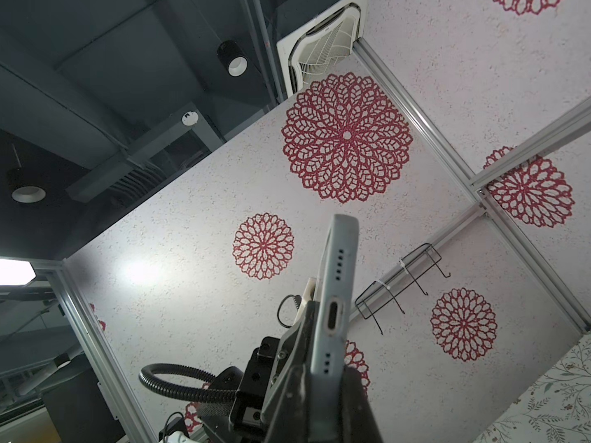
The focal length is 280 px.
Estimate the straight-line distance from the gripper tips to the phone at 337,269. ~37 mm
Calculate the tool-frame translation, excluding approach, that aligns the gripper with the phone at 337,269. right 5 mm / up 34 mm
